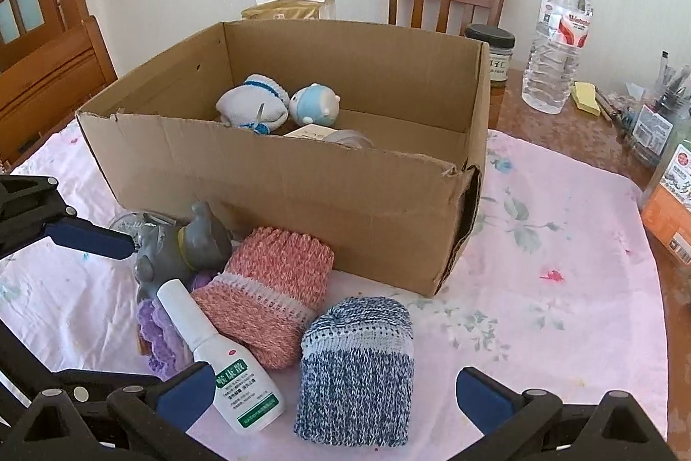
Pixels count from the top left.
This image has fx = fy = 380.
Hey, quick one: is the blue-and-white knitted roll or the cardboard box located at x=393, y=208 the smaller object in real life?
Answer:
the blue-and-white knitted roll
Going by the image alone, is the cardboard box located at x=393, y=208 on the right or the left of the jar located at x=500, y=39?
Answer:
left
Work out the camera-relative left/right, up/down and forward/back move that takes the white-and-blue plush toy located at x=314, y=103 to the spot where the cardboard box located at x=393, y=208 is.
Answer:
right 4.9cm, down 12.8cm and back 13.8cm
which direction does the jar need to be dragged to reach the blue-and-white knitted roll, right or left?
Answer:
left
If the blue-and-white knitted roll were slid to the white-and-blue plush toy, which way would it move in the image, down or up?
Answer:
up
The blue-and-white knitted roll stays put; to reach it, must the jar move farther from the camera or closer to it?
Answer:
closer
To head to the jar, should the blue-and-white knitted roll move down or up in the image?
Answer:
up
